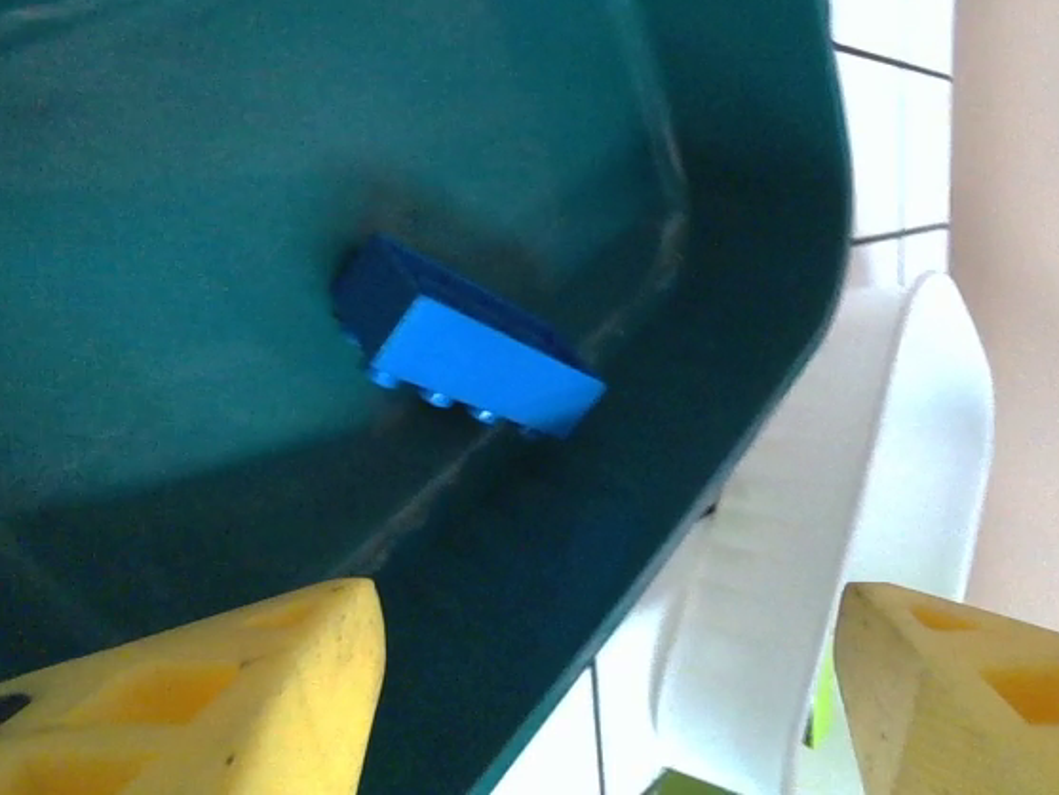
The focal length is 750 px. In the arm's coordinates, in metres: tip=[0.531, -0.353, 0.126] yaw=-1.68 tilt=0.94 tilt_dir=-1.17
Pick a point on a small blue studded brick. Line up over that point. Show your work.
Small blue studded brick: pixel (478, 349)
Where the gripper would land: (231, 485)
Offset right in the image ≈ 0.040 m
Offset up in the image ≈ 0.030 m
Image right, in the arm's axes = (cos(yaw), sin(yaw)) = (cos(-1.68), sin(-1.68)) = (-0.109, -0.994)
Image up, in the arm's axes = (-sin(yaw), cos(yaw)) = (0.994, -0.109)
Move = offset right × image right + offset up × image up = 0.040 × (-0.109, -0.994) + 0.030 × (0.994, -0.109) = (0.025, -0.043) m
Target = tip + move = (0.531, -0.353) + (0.025, -0.043) = (0.556, -0.396) m
Length of the move = √(0.025² + (-0.043)²) = 0.050 m
Lined up before the move (within 0.02 m)? 0.050 ≥ 0.02, so no
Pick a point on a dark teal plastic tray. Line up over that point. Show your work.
Dark teal plastic tray: pixel (221, 111)
Where the gripper would land: (231, 485)
Offset right in the image ≈ -0.002 m
Offset up in the image ≈ 0.078 m
Image right, in the arm's axes = (cos(yaw), sin(yaw)) = (cos(-1.68), sin(-1.68)) = (-0.109, -0.994)
Image up, in the arm's axes = (-sin(yaw), cos(yaw)) = (0.994, -0.109)
Move = offset right × image right + offset up × image up = -0.002 × (-0.109, -0.994) + 0.078 × (0.994, -0.109) = (0.078, -0.007) m
Target = tip + move = (0.531, -0.353) + (0.078, -0.007) = (0.609, -0.360) m
Length of the move = √(0.078² + (-0.007)²) = 0.078 m
Lined up before the move (within 0.02 m)? 0.078 ≥ 0.02, so no
